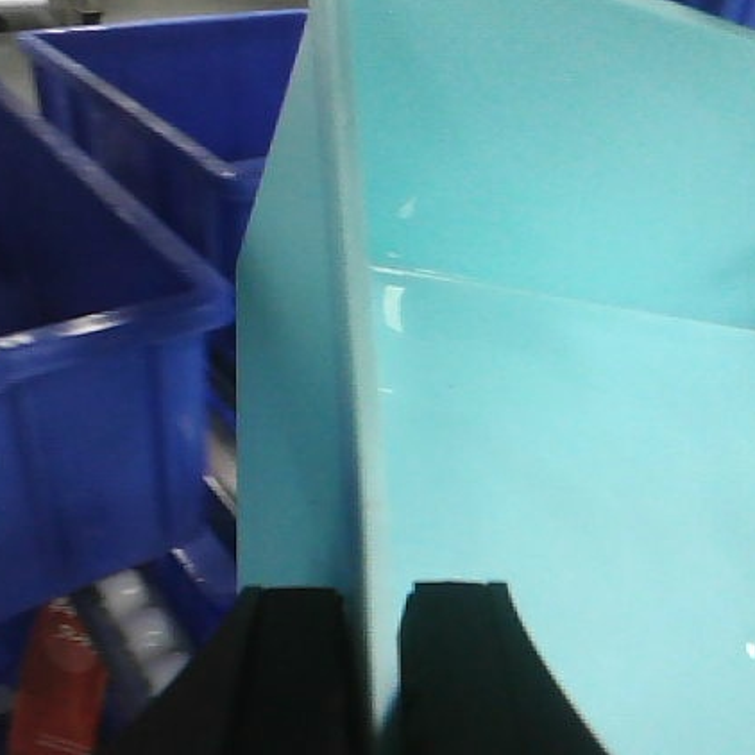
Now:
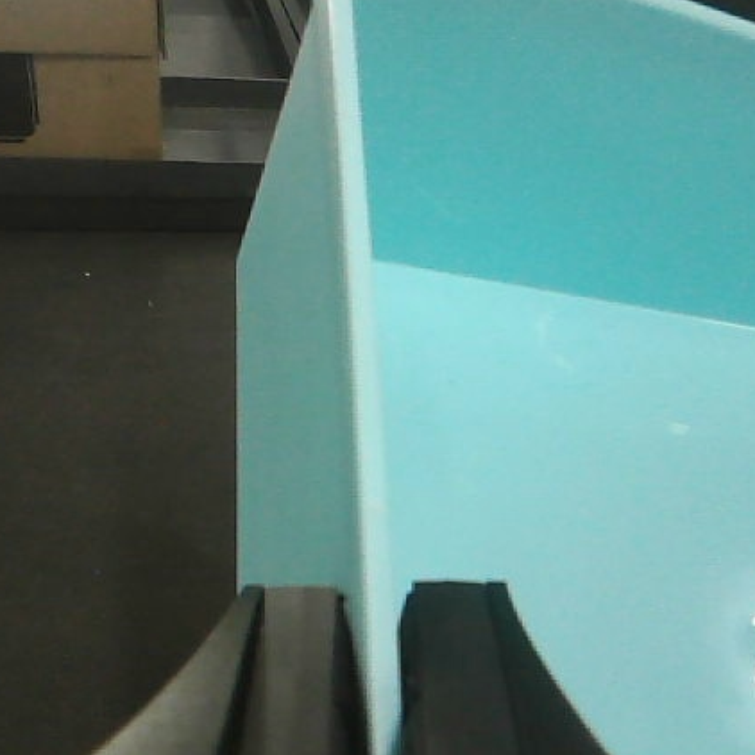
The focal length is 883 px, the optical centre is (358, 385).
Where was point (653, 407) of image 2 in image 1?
[708, 412]
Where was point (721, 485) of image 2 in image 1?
out of view
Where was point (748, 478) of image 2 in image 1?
out of view
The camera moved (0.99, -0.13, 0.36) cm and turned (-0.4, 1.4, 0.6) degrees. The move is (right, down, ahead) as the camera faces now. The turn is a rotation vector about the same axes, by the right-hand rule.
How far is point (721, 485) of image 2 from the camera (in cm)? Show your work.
In image 1: out of view, so can't triangulate
Estimated depth: about 26.3 cm
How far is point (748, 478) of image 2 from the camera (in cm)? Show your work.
In image 1: out of view, so can't triangulate
Estimated depth: about 27.0 cm
